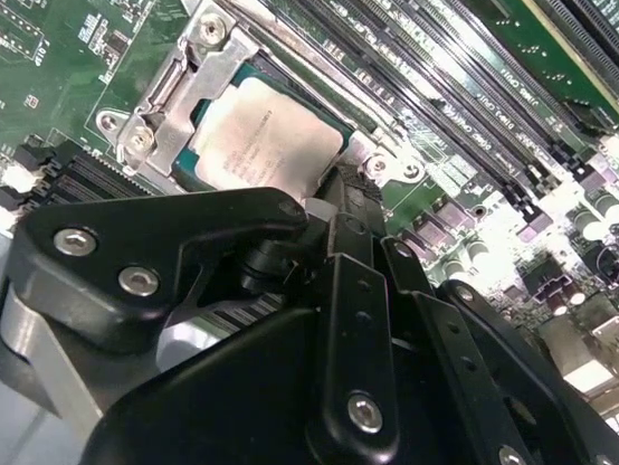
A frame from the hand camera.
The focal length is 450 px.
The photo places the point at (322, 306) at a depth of 86 millimetres.
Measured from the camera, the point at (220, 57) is 138 millimetres away.
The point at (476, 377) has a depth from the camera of 80 millimetres.
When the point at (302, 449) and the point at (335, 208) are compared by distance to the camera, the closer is the point at (302, 449).
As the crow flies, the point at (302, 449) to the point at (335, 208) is 80 millimetres.
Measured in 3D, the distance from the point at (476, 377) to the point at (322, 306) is 31 millimetres.
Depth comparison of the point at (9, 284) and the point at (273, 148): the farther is the point at (273, 148).
